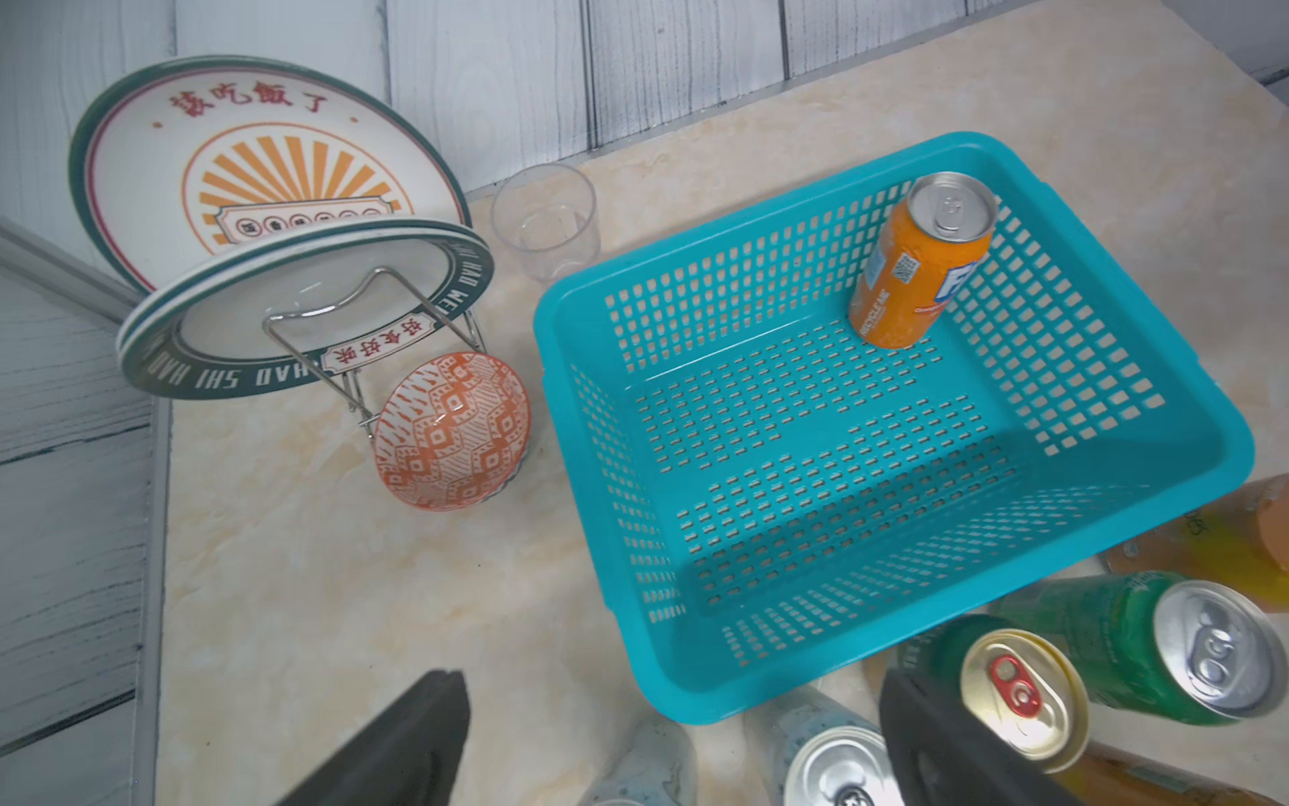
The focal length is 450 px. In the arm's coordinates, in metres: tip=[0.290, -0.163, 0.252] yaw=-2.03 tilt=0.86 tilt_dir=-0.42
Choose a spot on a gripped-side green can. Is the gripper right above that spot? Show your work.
Gripped-side green can: pixel (1175, 650)
Where the gripper would land: (676, 647)
Error right in the image: about 0.227 m
Error up in the image: about -0.001 m
Image right, in the arm's axes = (cos(yaw), sin(yaw)) = (cos(-2.03), sin(-2.03)) = (-0.443, -0.896)
Image up, in the arm's axes = (-sin(yaw), cos(yaw)) = (0.896, -0.443)
Move = error right * image right + error up * image up = 0.227 * (-0.443, -0.896) + (-0.001) * (0.896, -0.443) = (-0.101, -0.203) m
Target = tip + move = (0.290, -0.163) + (-0.101, -0.203) = (0.189, -0.366) m
Distance to move = sqrt((-0.101)^2 + (-0.203)^2) = 0.227 m
Lined up (within 0.02 m)? 0.227 >= 0.02, so no
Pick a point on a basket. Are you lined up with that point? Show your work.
Basket: pixel (821, 488)
Where the gripper would land: (676, 647)
Error right in the image: about 0.111 m
Error up in the image: about 0.100 m
Image right, in the arm's axes = (cos(yaw), sin(yaw)) = (cos(-2.03), sin(-2.03)) = (-0.443, -0.896)
Image up, in the arm's axes = (-sin(yaw), cos(yaw)) = (0.896, -0.443)
Move = error right * image right + error up * image up = 0.111 * (-0.443, -0.896) + 0.100 * (0.896, -0.443) = (0.040, -0.144) m
Target = tip + move = (0.290, -0.163) + (0.040, -0.144) = (0.330, -0.307) m
Distance to move = sqrt(0.040^2 + (-0.144)^2) = 0.149 m
Lined up (within 0.02 m)? 0.149 >= 0.02, so no
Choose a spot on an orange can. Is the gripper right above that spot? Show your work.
Orange can: pixel (937, 230)
Where the gripper would land: (676, 647)
Error right in the image: about 0.168 m
Error up in the image: about 0.222 m
Image right, in the arm's axes = (cos(yaw), sin(yaw)) = (cos(-2.03), sin(-2.03)) = (-0.443, -0.896)
Image up, in the arm's axes = (-sin(yaw), cos(yaw)) = (0.896, -0.443)
Move = error right * image right + error up * image up = 0.168 * (-0.443, -0.896) + 0.222 * (0.896, -0.443) = (0.124, -0.249) m
Target = tip + move = (0.290, -0.163) + (0.124, -0.249) = (0.414, -0.412) m
Distance to move = sqrt(0.124^2 + (-0.249)^2) = 0.278 m
Lined up (within 0.02 m)? 0.278 >= 0.02, so no
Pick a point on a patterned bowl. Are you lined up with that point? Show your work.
Patterned bowl: pixel (454, 424)
Where the gripper would land: (676, 647)
Error right in the image: about -0.181 m
Error up in the image: about 0.155 m
Image right, in the arm's axes = (cos(yaw), sin(yaw)) = (cos(-2.03), sin(-2.03)) = (-0.443, -0.896)
Image up, in the arm's axes = (-sin(yaw), cos(yaw)) = (0.896, -0.443)
Move = error right * image right + error up * image up = -0.181 * (-0.443, -0.896) + 0.155 * (0.896, -0.443) = (0.219, 0.094) m
Target = tip + move = (0.290, -0.163) + (0.219, 0.094) = (0.509, -0.069) m
Distance to move = sqrt(0.219^2 + 0.094^2) = 0.238 m
Lined up (within 0.02 m)? 0.238 >= 0.02, so no
